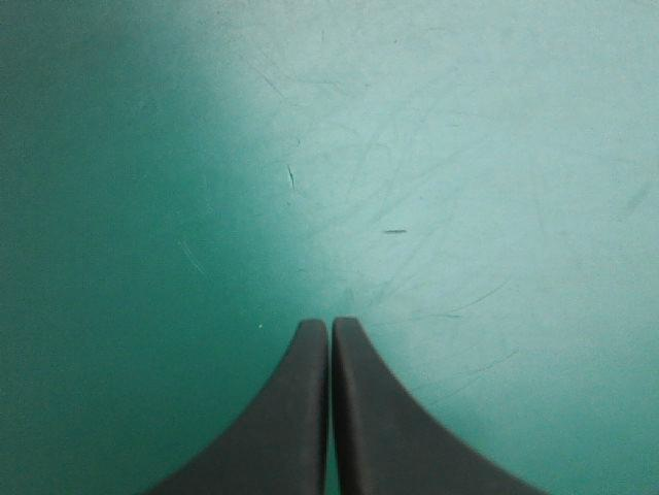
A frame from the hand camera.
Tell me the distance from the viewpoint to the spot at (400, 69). The scene depth at the spot at (400, 69) is 8.8 inches.
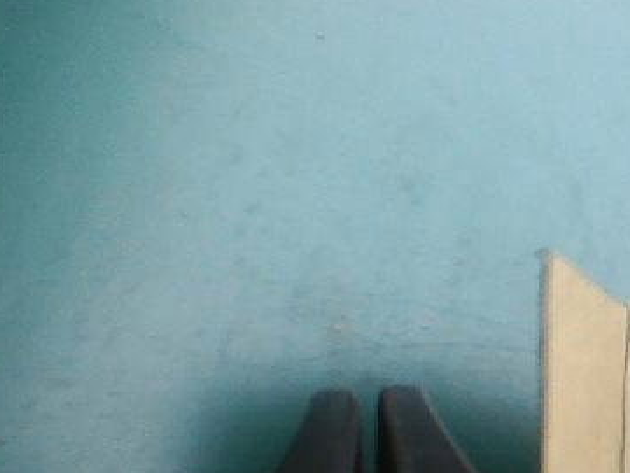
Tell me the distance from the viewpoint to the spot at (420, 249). The scene depth at the spot at (420, 249) is 13.5 inches.
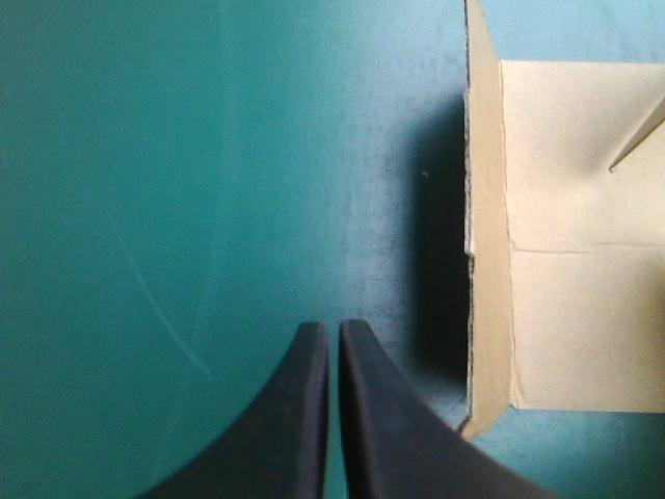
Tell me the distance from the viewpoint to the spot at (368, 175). The scene depth at the spot at (368, 175) is 10.6 inches.
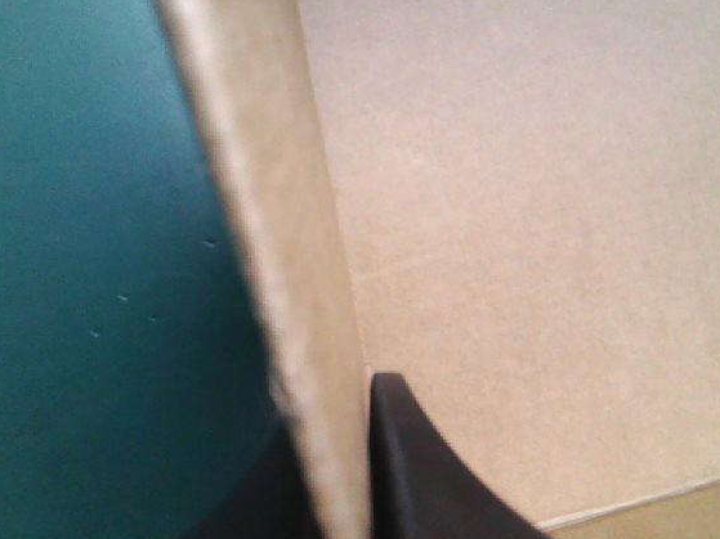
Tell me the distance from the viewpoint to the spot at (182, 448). The scene depth at the spot at (182, 448) is 7.6 inches.
